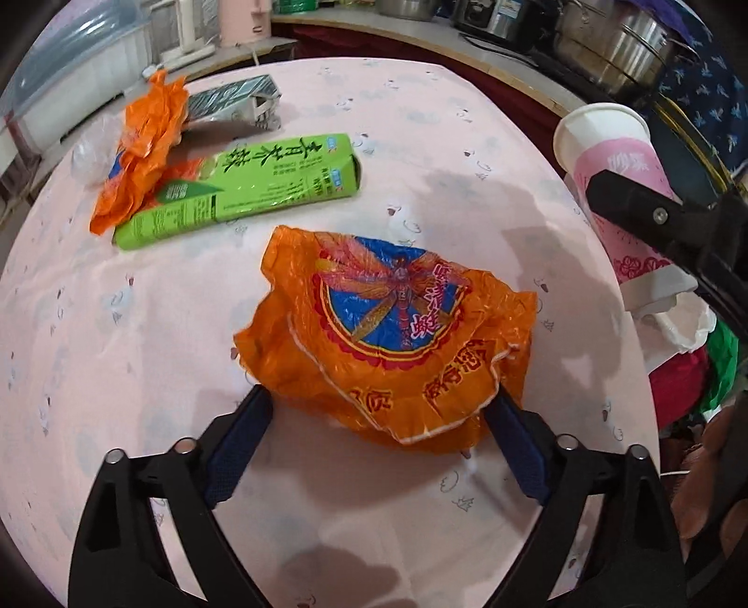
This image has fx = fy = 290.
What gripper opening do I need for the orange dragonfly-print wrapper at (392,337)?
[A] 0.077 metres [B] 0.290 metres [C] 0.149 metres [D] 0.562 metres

A

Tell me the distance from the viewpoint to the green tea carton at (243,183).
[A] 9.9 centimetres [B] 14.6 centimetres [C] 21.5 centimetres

B

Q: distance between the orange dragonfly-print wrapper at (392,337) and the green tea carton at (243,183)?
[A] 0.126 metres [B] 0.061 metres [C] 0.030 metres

A

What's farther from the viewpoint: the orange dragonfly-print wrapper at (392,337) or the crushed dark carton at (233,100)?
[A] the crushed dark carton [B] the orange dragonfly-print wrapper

A

